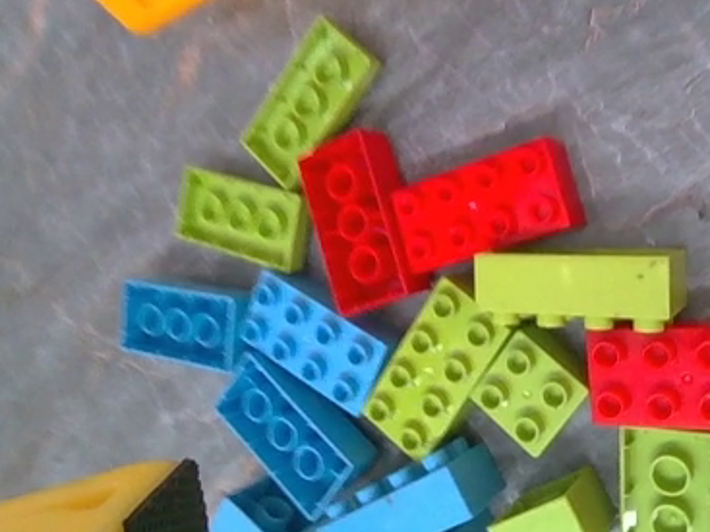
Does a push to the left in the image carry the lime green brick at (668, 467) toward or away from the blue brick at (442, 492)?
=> toward
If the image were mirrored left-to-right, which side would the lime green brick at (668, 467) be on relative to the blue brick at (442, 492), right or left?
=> left
